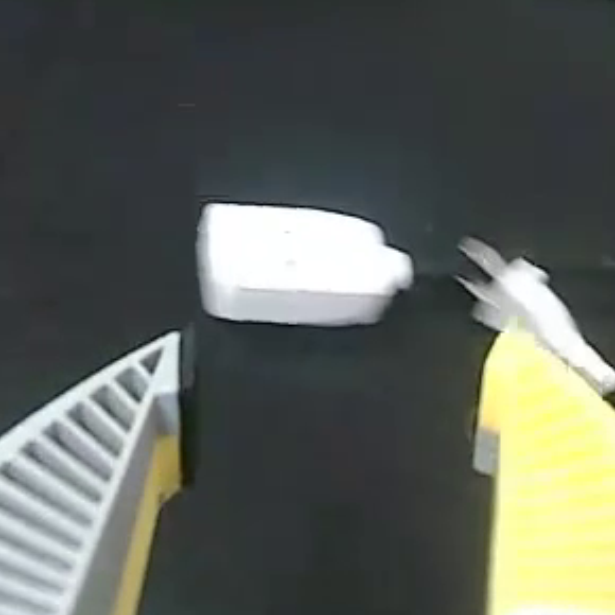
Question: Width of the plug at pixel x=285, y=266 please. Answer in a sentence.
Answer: A gripper closing on the plug at pixel x=285, y=266 needs an opening of about 33 millimeters.

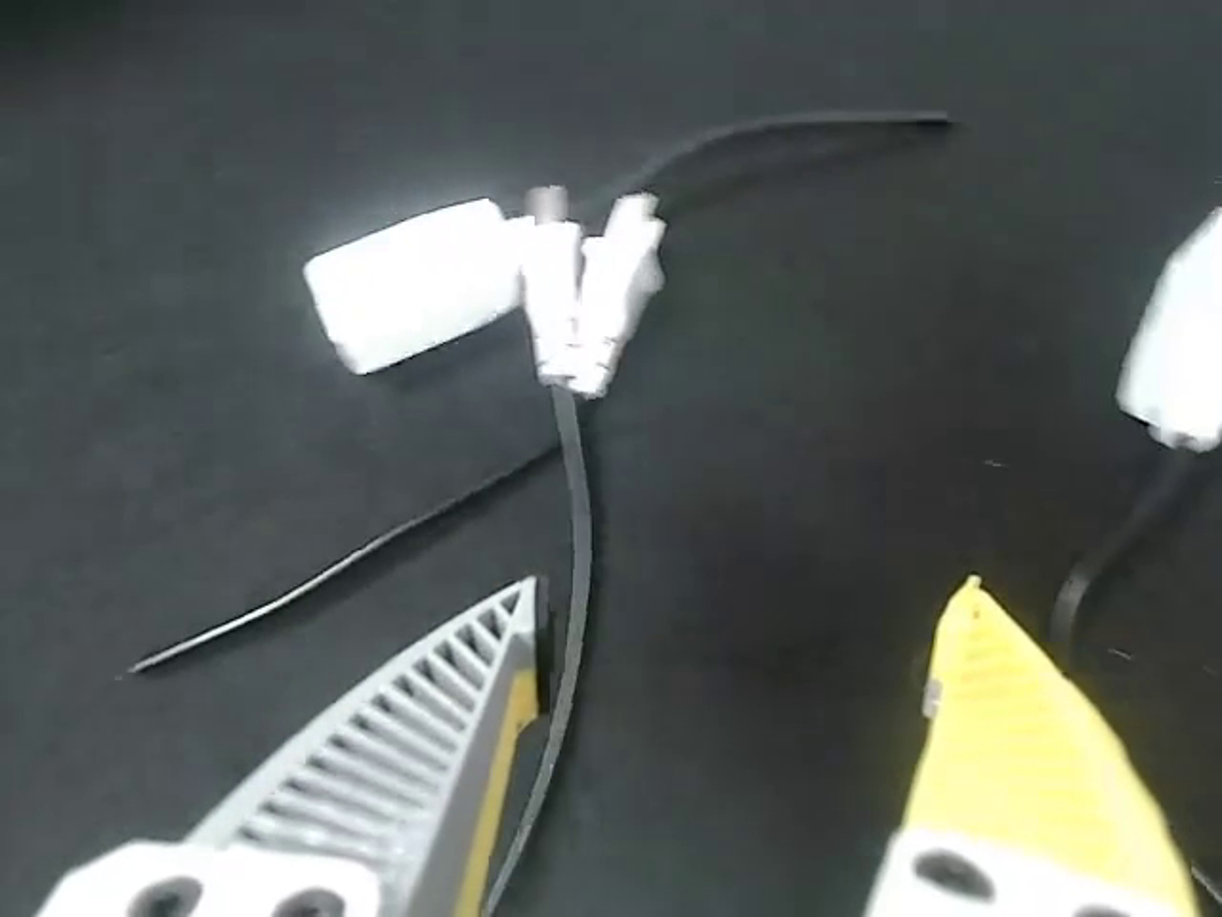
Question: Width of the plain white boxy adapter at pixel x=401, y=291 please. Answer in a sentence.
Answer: A gripper closing on the plain white boxy adapter at pixel x=401, y=291 needs an opening of about 31 millimeters.

